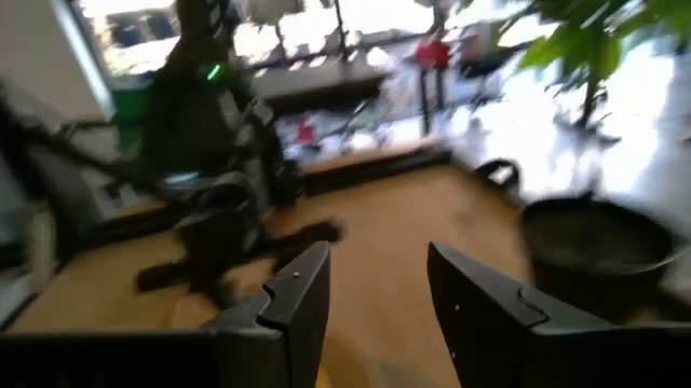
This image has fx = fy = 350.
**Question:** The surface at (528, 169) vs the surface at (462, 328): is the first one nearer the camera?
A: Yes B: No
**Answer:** B

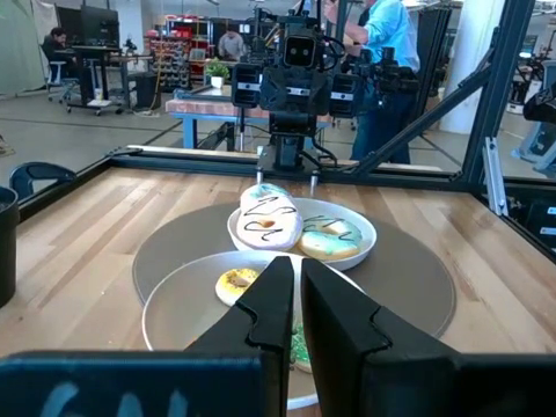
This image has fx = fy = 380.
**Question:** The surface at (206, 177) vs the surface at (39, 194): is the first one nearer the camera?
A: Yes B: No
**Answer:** B

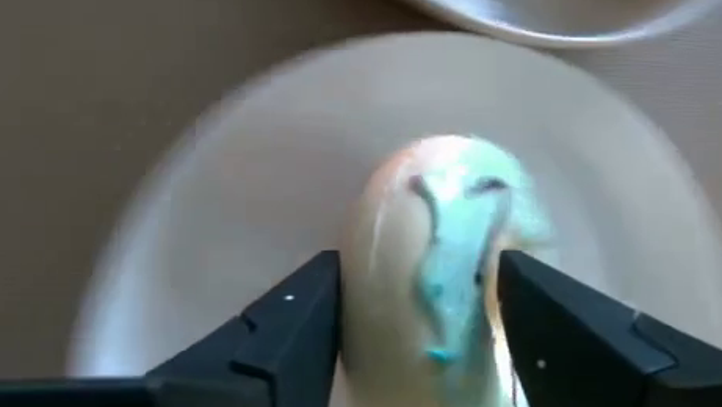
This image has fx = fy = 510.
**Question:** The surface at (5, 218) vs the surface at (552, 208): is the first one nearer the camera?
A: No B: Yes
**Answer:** B

